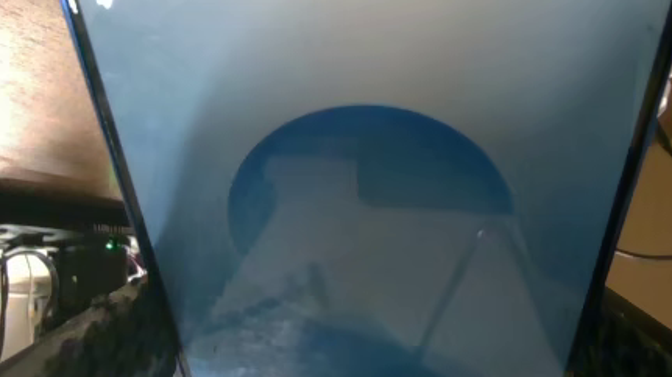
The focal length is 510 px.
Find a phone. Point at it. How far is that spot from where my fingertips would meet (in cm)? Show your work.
Where the fingertips would meet: pixel (379, 307), depth ~ 9.5 cm
Phone: pixel (378, 41), depth ~ 6.2 cm
Forward = object depth - fingertip depth = 6.2 - 9.5 = -3.3 cm
Right of the fingertips ~ 0.0 cm
Down from the fingertips ~ -4.4 cm
Straight-line distance = sqrt(forward**2 + right**2 + down**2) = sqrt((-3.3)**2 + 0.0**2 + (-4.4)**2) = 5.5 cm
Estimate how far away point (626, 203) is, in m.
0.072
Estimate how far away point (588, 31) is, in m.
0.060
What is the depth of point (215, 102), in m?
0.067
